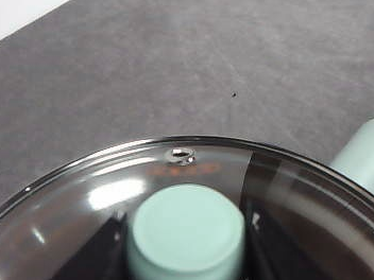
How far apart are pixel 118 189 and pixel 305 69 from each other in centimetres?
35.0

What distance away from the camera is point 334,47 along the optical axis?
0.52 m

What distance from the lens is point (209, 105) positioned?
45.5cm

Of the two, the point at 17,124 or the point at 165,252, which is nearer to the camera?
the point at 165,252

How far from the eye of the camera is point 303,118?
43.7cm

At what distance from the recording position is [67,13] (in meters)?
0.60

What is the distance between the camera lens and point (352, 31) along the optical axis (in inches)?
21.60

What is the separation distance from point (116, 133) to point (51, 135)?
2.25 inches

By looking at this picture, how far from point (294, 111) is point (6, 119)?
0.27 metres

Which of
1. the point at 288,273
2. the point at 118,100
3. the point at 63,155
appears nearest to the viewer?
the point at 288,273

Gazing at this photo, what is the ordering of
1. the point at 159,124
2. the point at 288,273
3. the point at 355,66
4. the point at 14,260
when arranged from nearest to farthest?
the point at 288,273 < the point at 14,260 < the point at 159,124 < the point at 355,66

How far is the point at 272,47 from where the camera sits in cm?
53.0

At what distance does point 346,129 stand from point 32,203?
313 mm

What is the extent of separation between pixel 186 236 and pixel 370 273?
0.08 metres

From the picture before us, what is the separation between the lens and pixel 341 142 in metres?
0.41

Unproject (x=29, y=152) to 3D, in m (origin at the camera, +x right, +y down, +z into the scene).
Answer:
(-0.134, 0.010, 0.413)

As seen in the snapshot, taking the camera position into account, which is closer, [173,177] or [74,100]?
[173,177]

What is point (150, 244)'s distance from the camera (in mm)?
111

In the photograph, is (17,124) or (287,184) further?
(17,124)

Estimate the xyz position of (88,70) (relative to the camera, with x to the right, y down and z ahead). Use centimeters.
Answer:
(-10.4, -7.4, 50.6)

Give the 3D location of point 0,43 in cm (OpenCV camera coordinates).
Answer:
(-21.5, -11.1, 55.2)

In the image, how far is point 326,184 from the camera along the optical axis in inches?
6.97

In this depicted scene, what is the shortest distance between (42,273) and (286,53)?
402 millimetres
